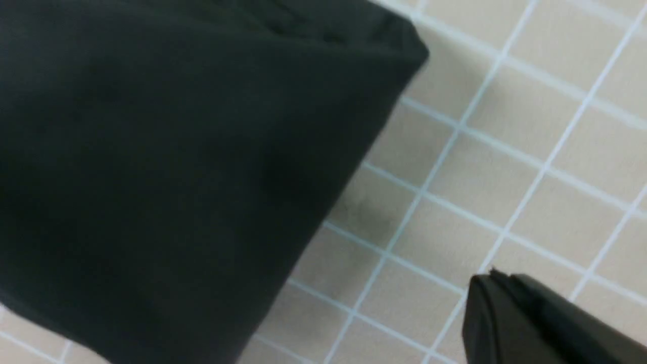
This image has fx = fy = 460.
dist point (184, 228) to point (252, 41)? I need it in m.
0.104 metres
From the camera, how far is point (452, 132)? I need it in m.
0.237 metres
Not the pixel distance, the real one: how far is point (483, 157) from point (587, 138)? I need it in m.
0.050 metres
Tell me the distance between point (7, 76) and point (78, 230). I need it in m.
0.088 metres
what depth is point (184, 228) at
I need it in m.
0.245 metres
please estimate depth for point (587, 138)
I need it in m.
0.230 metres
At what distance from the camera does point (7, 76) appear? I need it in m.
0.238 metres
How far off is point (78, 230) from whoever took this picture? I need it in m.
0.252 metres
